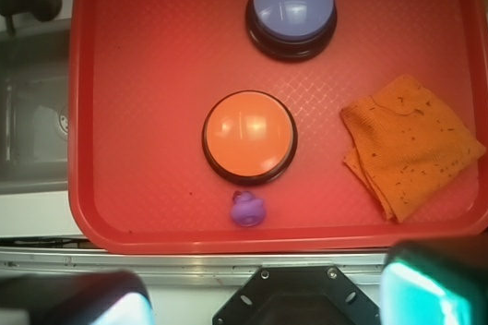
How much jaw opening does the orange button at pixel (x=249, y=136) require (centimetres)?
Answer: 8.0 centimetres
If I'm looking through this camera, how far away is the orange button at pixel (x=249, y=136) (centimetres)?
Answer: 25.7 centimetres
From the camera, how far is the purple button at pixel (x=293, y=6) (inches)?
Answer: 10.3 inches
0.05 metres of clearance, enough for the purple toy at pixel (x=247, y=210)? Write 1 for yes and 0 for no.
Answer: 1
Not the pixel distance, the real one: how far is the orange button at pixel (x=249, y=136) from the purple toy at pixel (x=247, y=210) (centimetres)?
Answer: 6.4 centimetres
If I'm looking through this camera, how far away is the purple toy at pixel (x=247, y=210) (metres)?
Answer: 0.264 metres
